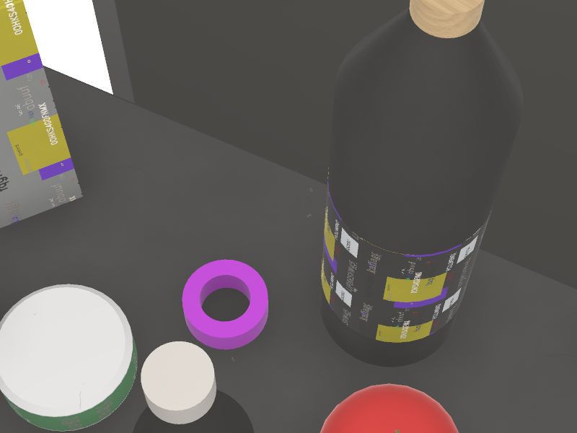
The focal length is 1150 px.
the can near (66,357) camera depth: 68.2 centimeters
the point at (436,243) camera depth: 57.3 centimeters
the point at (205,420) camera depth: 48.8 centimeters
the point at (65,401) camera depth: 66.9 centimeters
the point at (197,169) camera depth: 78.6 centimeters
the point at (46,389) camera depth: 67.3 centimeters
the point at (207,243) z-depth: 75.8 centimeters
